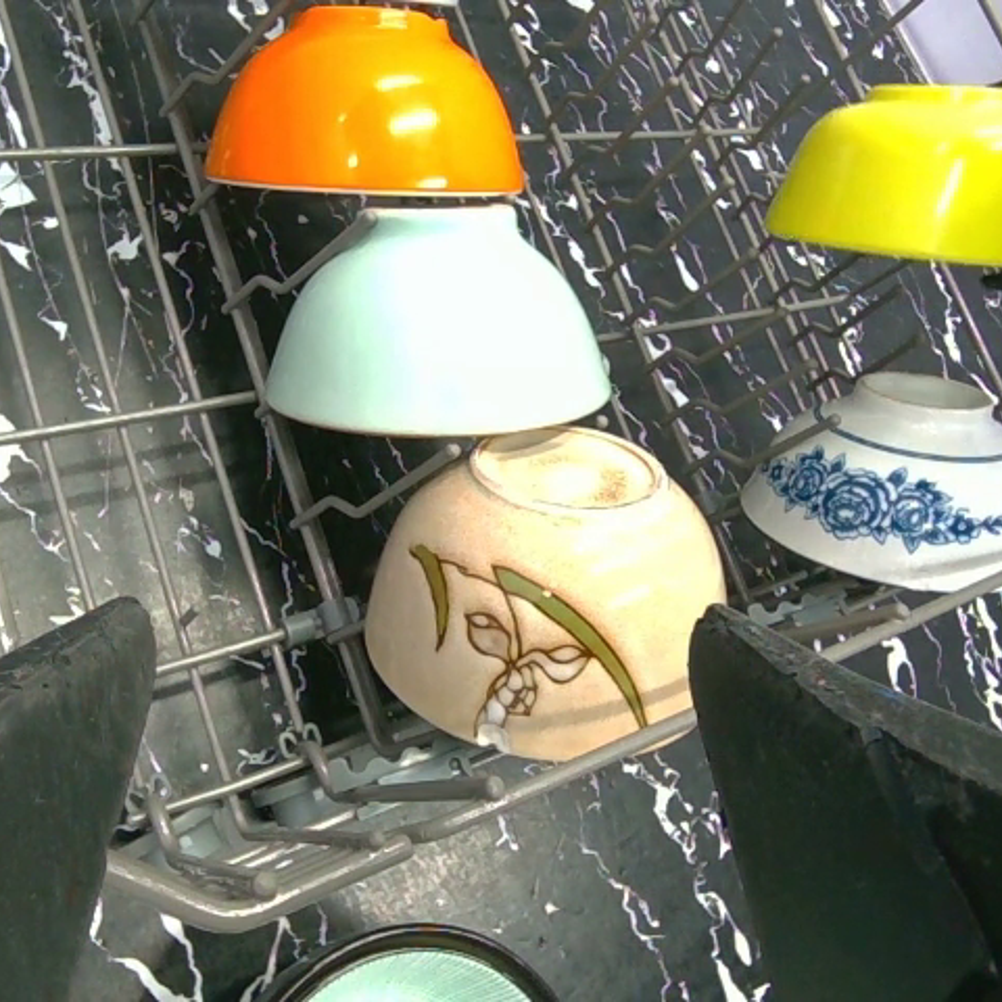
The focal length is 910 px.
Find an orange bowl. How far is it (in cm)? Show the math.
Location: (366, 113)
Edges: (230, 93), (503, 107)
Apparent span = sqrt((503 - 230)^2 + (107 - 93)^2) = 273 px
Physical span: about 9.4 cm
Distance from the camera = focal length * physical span / apparent span = 910 * 9.4 / 273 = 31.3 cm
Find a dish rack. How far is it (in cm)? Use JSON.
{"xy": [698, 82], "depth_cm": 57.0}
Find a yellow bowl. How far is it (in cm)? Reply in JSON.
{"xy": [938, 172], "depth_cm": 28.5}
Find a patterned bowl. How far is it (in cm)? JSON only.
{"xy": [907, 495], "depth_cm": 31.9}
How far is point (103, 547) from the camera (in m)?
0.331
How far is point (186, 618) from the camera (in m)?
0.303
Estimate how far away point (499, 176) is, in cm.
30.9
